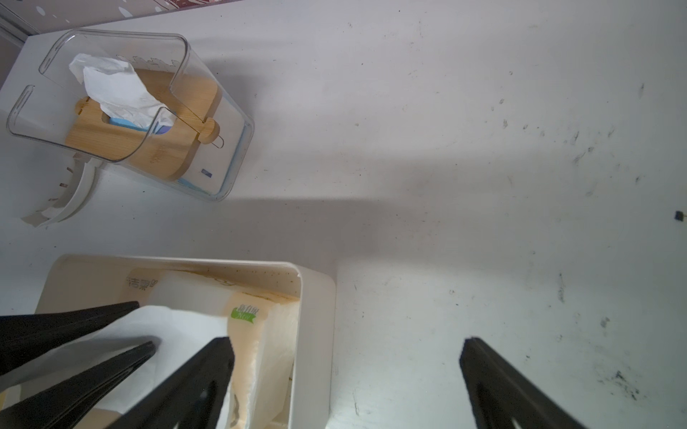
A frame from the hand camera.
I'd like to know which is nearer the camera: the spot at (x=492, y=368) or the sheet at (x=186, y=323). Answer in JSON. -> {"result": "spot at (x=492, y=368)"}
